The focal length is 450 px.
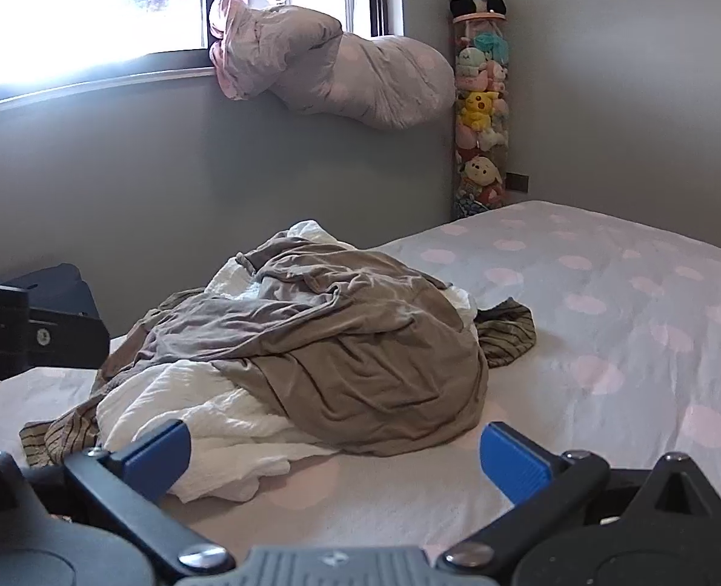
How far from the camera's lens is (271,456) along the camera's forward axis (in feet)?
1.166

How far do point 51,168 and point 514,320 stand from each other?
4.047 feet

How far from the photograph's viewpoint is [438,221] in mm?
2245

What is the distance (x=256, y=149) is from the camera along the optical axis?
1.473 meters

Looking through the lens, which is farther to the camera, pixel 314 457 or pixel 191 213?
pixel 191 213

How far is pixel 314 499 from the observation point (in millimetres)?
345

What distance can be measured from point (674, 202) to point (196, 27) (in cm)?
204.6

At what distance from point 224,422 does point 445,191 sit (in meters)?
2.028

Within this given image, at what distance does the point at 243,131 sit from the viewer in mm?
1415

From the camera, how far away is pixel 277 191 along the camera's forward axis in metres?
1.577

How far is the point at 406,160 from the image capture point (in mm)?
1964

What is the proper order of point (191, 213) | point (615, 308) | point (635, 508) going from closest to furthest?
point (635, 508)
point (615, 308)
point (191, 213)

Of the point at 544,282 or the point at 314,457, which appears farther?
the point at 544,282

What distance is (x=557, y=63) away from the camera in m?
1.800

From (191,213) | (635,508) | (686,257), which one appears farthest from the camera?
(191,213)

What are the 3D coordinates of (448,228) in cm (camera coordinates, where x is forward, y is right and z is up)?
(103.3, 20.4, 15.0)

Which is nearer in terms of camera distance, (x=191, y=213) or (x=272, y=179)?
(x=191, y=213)

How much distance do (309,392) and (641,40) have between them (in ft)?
6.742

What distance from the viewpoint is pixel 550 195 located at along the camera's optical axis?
6.786 feet

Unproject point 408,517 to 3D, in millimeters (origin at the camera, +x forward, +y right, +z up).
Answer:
(326, 39, -176)

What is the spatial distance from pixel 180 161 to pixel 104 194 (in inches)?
10.44

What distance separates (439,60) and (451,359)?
5.685 ft

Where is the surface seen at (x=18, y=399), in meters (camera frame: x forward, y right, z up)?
(0.447, -0.435, -0.131)
